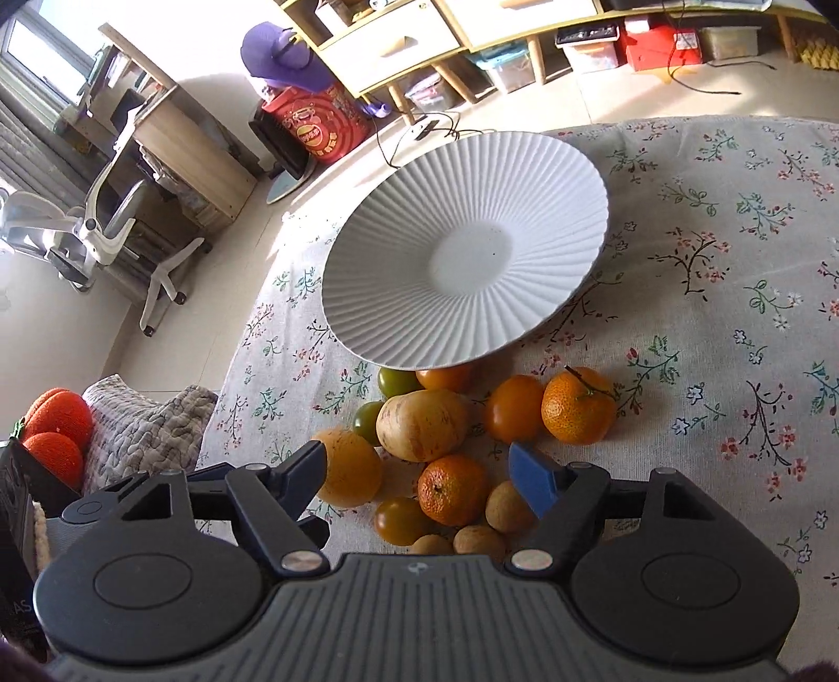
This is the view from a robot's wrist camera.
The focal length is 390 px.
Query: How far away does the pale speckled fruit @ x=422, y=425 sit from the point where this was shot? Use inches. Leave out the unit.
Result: 7.4
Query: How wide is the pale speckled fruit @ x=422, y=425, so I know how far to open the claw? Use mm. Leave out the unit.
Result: 49
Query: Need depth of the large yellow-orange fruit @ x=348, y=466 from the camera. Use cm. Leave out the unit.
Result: 20.6
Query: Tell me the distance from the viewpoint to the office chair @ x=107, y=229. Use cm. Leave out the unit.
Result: 119.1
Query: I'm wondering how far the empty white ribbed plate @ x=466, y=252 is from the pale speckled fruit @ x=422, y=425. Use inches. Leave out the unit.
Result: 5.7
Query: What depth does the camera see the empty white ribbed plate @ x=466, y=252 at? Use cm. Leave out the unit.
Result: 27.7
